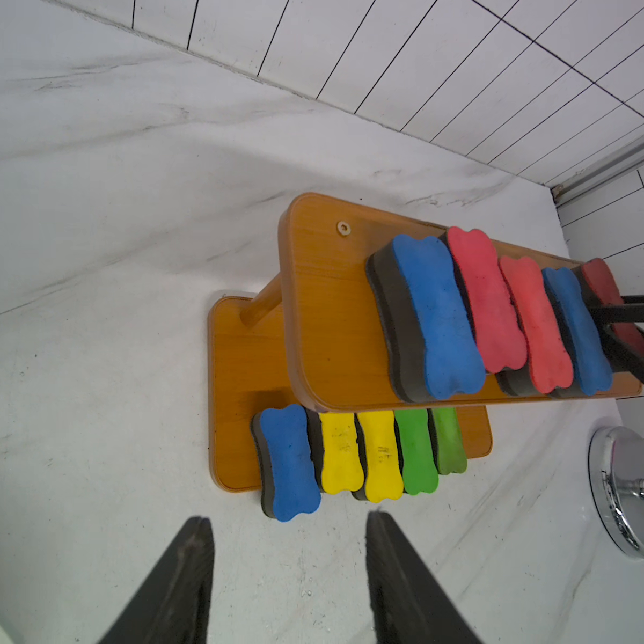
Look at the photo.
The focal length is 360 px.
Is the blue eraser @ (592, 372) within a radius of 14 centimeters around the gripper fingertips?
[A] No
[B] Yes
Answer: A
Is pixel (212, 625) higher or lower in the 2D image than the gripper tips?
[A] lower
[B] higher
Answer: A
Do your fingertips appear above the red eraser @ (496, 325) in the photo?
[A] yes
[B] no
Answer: B
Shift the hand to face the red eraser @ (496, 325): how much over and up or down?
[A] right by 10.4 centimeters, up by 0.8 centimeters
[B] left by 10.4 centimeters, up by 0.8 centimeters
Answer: A
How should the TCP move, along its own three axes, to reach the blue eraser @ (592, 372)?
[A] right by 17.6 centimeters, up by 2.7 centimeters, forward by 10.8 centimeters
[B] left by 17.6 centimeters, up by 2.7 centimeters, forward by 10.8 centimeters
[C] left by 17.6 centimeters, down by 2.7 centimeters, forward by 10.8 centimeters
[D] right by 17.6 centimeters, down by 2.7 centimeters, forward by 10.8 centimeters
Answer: D
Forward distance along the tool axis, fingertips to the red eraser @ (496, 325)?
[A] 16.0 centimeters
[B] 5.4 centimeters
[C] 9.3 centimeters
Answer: C
